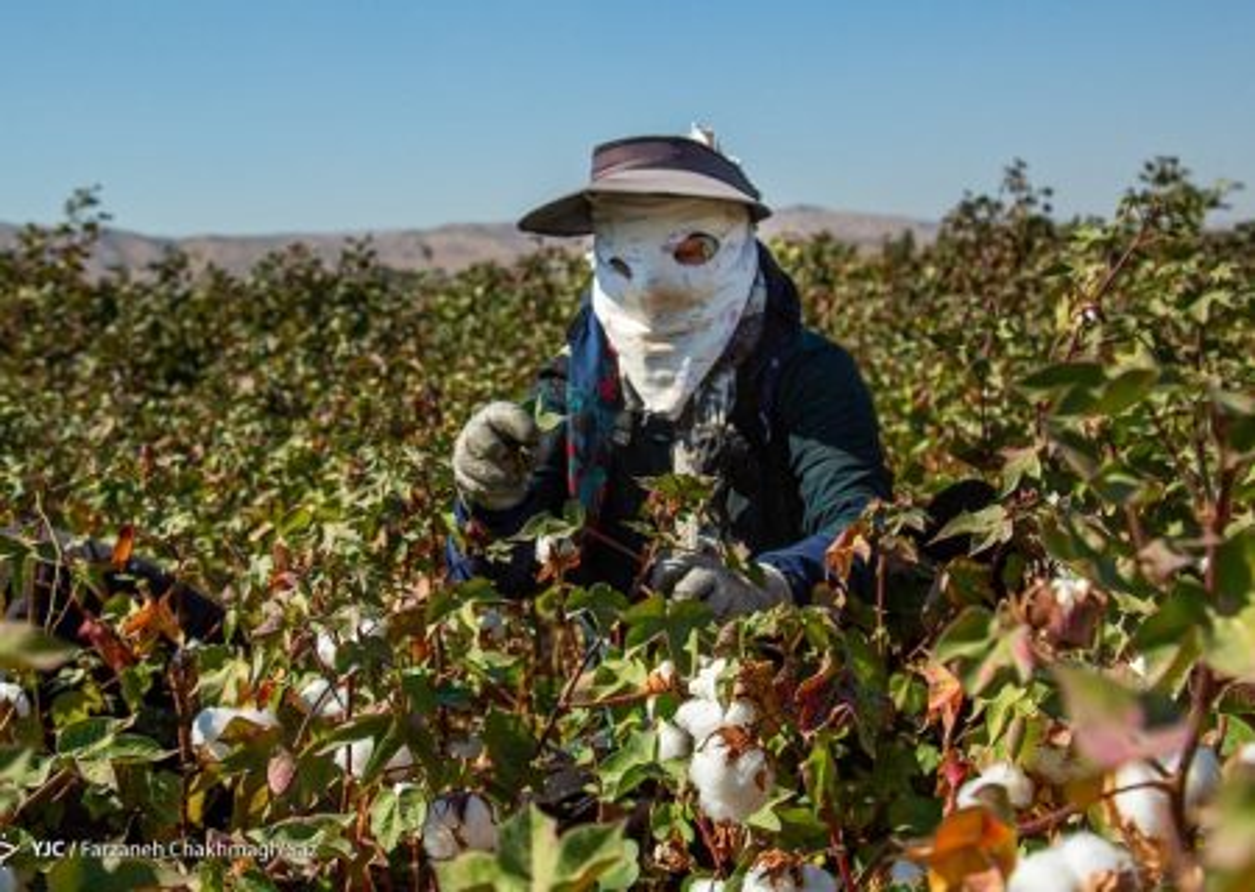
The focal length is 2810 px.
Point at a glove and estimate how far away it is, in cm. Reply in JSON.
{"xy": [720, 586], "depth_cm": 292.4}
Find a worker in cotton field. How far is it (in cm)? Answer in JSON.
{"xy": [679, 397], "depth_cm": 363.6}
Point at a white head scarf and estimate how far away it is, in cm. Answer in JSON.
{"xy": [670, 291], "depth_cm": 361.8}
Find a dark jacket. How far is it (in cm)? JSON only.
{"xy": [757, 466], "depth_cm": 362.0}
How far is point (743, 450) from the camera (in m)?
3.596
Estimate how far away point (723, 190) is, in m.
3.612
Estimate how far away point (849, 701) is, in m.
2.683
